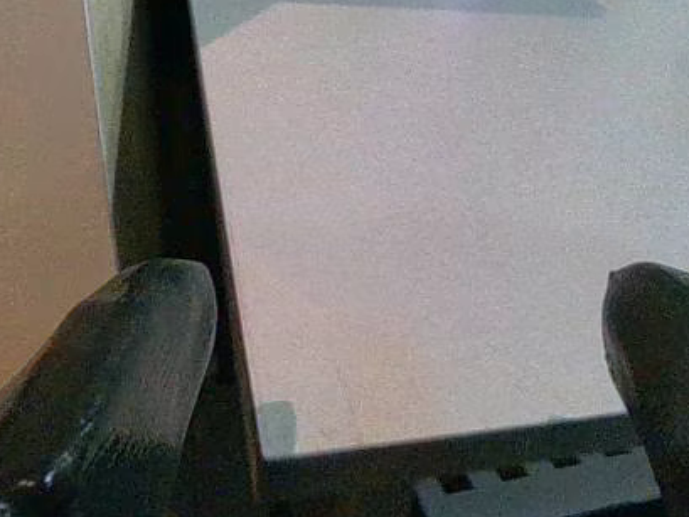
What is the distance between the camera and pixel (206, 4)? Round it.
Roughly 43 cm.
What's the distance from my viewpoint to pixel (80, 95)? Round it.
Roughly 26 cm.
Report the depth value at pixel (413, 236). Round it.
Roughly 25 cm.
What's the camera's distance to pixel (270, 437)? Round it.
Roughly 18 cm.
Pixel (555, 143) is how far from the camera? Round it.
Roughly 32 cm.
